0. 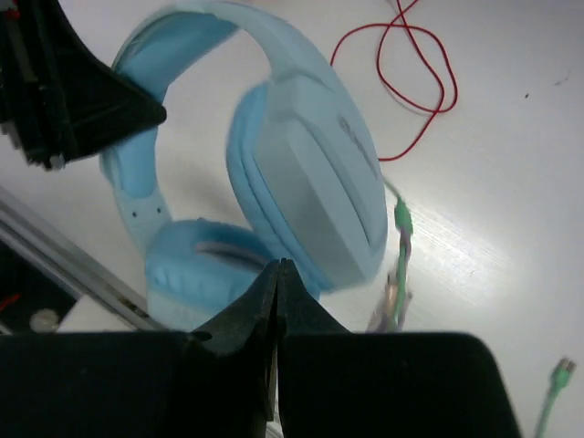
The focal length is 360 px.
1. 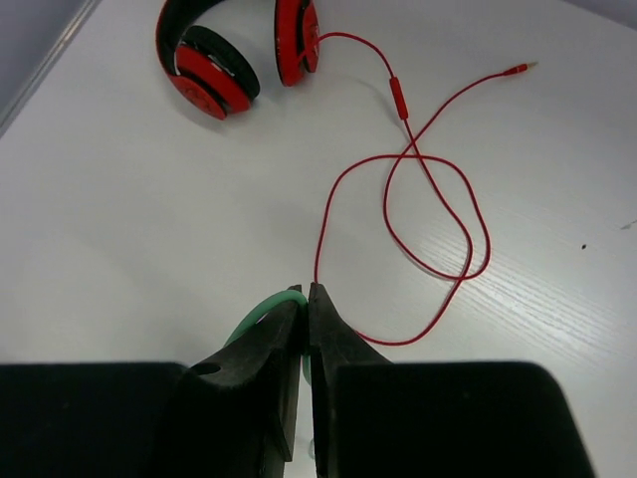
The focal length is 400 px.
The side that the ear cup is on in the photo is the left.
